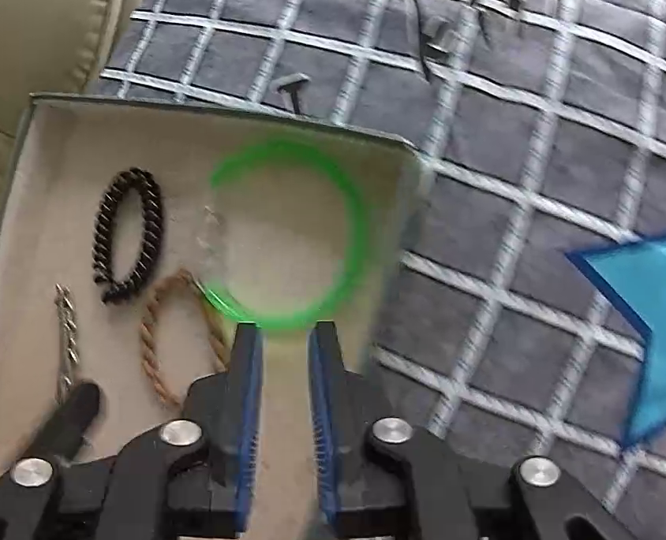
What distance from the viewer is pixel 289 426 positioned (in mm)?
200

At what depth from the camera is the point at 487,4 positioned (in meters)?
0.184

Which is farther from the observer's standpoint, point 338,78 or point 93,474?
point 338,78

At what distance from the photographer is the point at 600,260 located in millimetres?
171

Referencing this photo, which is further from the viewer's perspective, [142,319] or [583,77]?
[142,319]

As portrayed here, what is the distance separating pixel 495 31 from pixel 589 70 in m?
0.045

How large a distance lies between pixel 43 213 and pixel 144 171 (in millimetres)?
85

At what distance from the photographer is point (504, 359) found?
18.0 centimetres

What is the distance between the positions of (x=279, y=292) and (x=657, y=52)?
0.654 ft

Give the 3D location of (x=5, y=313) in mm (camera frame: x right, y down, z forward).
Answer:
(-191, 31, 239)

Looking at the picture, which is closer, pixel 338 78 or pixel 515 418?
pixel 515 418

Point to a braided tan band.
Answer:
(176,341)

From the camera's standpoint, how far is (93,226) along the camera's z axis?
234mm

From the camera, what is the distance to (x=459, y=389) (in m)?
0.184

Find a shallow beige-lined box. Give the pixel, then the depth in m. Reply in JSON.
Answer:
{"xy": [9, 231], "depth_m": 0.229}

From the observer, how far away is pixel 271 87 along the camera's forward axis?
21.2 cm

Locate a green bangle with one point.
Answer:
(293,235)

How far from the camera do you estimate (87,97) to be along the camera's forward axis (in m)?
0.205

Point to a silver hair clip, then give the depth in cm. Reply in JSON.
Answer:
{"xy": [67, 333], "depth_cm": 23.4}

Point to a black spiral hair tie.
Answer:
(129, 235)

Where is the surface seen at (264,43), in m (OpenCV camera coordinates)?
(-0.032, -0.109, 0.215)

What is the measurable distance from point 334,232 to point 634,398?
14.3 centimetres
